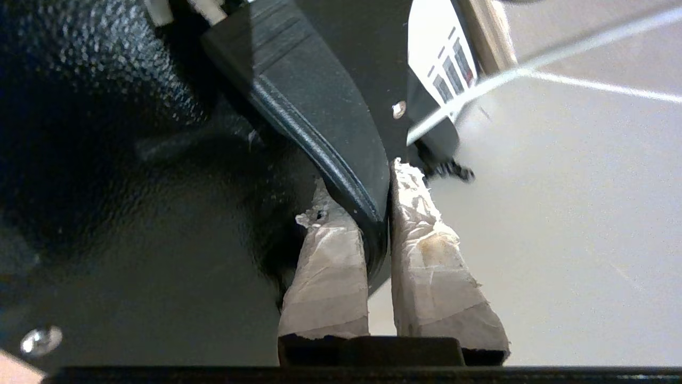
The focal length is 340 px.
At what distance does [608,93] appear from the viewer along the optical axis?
1.256ft

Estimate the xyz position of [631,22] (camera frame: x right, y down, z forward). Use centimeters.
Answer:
(24.1, -14.4, 28.6)

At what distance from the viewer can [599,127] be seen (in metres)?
0.379

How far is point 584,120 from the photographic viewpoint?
0.388m

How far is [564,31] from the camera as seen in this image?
12.90 inches

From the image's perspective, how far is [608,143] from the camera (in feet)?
1.212

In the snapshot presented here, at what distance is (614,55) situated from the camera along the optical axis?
1.079ft

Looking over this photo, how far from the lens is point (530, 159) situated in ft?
1.338

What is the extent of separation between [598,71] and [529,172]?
0.124 m

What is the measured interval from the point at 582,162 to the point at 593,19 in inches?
5.90

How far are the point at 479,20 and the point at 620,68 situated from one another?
17.6 cm

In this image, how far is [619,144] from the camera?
1.192 feet

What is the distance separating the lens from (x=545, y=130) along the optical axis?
1.344 ft

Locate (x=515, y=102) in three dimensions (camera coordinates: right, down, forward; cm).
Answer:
(22.2, -11.8, 44.1)

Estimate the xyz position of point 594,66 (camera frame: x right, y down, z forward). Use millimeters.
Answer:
(263, -134, 357)

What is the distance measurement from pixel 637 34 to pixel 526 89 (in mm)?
144

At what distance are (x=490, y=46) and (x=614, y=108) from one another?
180 millimetres
